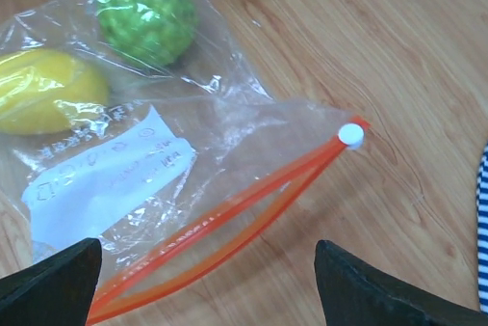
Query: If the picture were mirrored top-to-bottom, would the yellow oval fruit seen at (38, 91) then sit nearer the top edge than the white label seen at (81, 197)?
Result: No
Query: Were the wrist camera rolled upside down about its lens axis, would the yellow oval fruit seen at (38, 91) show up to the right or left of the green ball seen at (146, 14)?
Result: Right
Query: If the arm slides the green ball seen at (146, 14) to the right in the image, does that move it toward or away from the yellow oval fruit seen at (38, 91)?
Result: Away from
